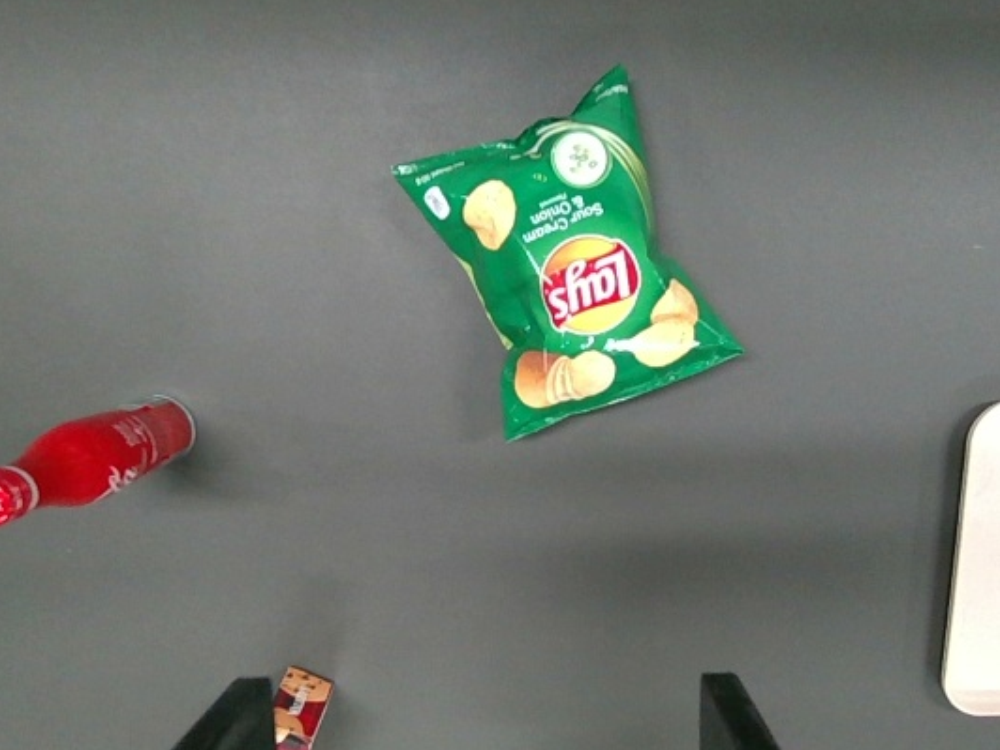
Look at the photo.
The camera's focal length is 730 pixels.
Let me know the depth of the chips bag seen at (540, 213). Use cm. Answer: About 47.8 cm from the camera.
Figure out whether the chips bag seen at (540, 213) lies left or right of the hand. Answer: Should be right.
